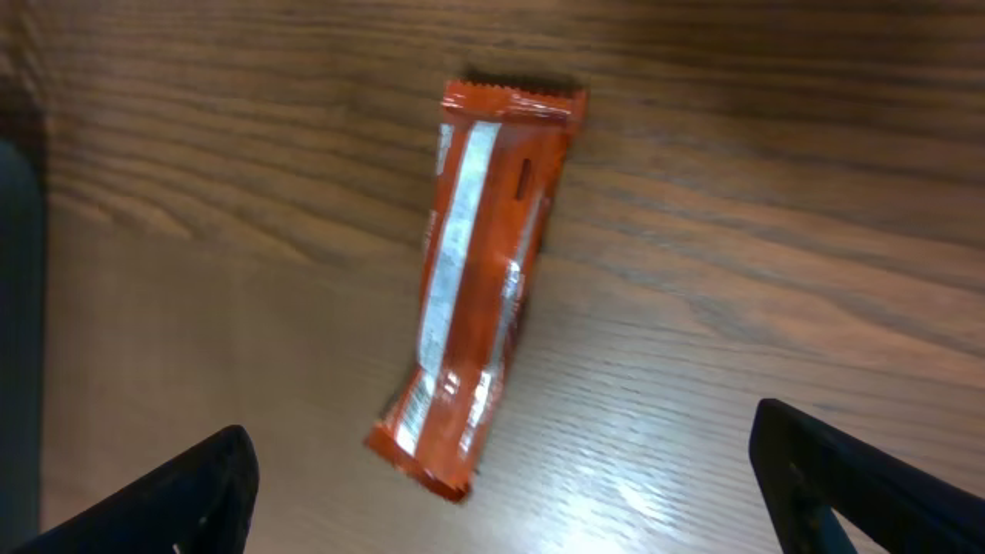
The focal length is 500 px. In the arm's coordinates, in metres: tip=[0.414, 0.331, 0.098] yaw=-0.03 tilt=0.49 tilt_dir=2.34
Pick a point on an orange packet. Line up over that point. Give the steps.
Orange packet: at (511, 125)
Spot straight below the gripper: (585, 341)
Offset right in the image ≈ -0.024 m
Offset up in the image ≈ 0.080 m
Image right, in the arm's axes = (cos(yaw), sin(yaw)) = (cos(-0.03), sin(-0.03)) = (1.000, -0.030)
Image up, in the arm's axes = (-sin(yaw), cos(yaw)) = (0.030, 1.000)
Move = offset right × image right + offset up × image up = -0.024 × (1.000, -0.030) + 0.080 × (0.030, 1.000) = (-0.022, 0.081) m
Goal = tip + move = (0.414, 0.331) + (-0.022, 0.081) = (0.392, 0.412) m
Distance to move = √((-0.022)² + 0.081²) = 0.084 m
Lined up before the move (within 0.02 m)? 0.084 ≥ 0.02, so no
